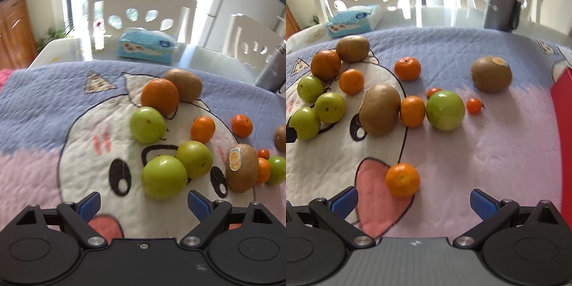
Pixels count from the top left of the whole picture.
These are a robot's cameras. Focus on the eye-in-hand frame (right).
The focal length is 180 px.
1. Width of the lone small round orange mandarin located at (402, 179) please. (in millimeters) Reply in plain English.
It's about 37 millimeters across.
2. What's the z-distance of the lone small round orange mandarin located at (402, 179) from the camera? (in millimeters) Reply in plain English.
Depth: 178 millimeters.
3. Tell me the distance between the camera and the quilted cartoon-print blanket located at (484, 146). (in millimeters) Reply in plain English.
Its depth is about 213 millimeters.
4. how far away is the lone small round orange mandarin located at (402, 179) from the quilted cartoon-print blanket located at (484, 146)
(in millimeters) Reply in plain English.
roughly 114 millimeters
